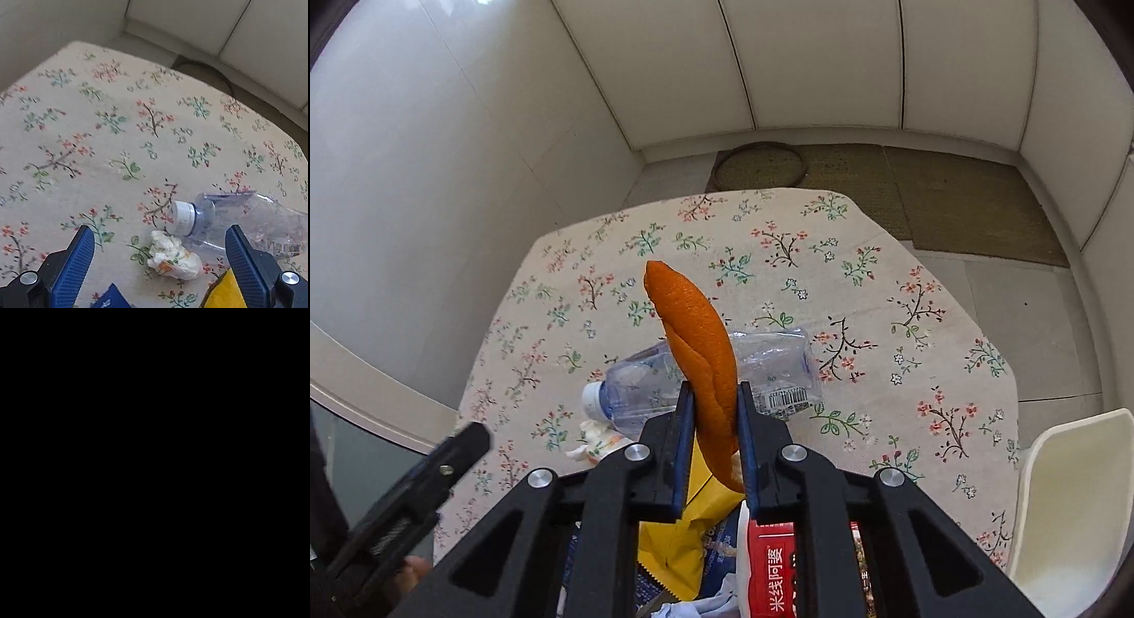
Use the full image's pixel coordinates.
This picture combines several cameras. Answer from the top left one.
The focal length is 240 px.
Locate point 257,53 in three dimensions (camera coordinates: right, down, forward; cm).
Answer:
(36.7, -36.9, 77.2)

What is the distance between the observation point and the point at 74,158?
9.86 inches

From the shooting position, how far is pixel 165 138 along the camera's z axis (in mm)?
294

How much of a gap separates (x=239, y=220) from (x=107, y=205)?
134mm

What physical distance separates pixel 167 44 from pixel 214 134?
71.7 cm

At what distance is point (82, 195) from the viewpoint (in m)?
0.232

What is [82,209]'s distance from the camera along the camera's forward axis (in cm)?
22.4

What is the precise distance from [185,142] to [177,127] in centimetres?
2.4

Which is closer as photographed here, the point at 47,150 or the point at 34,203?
the point at 34,203

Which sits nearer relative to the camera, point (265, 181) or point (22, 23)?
point (265, 181)

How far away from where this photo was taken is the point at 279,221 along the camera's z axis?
243 millimetres

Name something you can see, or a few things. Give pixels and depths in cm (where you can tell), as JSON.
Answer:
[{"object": "clear plastic bottle", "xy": [241, 220]}, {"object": "crumpled tissue", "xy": [173, 255], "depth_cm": 19.8}, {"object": "floral tablecloth", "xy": [42, 148], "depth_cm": 24.7}]

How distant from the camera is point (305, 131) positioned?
0.926 metres

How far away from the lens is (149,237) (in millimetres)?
229

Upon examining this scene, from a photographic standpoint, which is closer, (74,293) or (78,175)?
(74,293)

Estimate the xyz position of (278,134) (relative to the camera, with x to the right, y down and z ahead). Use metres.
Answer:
(0.215, -0.036, 0.386)

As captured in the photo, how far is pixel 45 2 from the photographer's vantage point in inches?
16.41

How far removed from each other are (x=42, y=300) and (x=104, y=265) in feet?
0.480
